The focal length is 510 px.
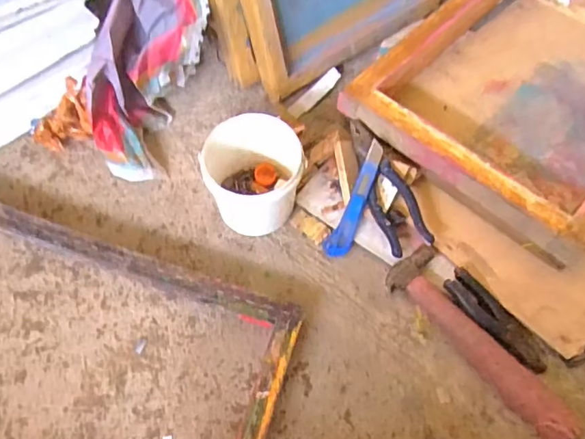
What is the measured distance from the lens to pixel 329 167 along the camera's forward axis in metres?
0.72

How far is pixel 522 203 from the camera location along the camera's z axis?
0.63 metres

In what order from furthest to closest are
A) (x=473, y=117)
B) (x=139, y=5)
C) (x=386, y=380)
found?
(x=473, y=117) > (x=139, y=5) > (x=386, y=380)

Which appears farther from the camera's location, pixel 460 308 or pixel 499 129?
pixel 499 129

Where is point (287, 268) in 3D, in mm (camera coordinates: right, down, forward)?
(-7, 65, 682)

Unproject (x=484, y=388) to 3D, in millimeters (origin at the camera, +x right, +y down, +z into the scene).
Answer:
(223, 197, 616)

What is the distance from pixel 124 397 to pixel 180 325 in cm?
10.6

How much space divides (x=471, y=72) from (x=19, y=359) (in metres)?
0.76

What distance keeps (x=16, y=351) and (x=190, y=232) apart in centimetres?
26.2

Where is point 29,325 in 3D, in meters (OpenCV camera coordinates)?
(-0.331, 0.133, 0.624)

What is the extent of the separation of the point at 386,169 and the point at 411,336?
0.22 meters

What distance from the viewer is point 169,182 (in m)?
0.73

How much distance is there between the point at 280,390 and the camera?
59.8 centimetres

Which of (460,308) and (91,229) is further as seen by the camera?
(91,229)

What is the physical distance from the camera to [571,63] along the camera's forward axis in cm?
80.4

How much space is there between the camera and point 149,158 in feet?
2.39

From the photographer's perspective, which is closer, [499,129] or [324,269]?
[324,269]

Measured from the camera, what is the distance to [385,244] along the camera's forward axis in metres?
0.69

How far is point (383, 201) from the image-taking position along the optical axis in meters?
0.69

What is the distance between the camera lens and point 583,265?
67.3 cm

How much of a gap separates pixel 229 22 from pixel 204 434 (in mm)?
544

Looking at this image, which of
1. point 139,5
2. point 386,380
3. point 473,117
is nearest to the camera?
point 386,380

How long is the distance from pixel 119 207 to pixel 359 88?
372 millimetres
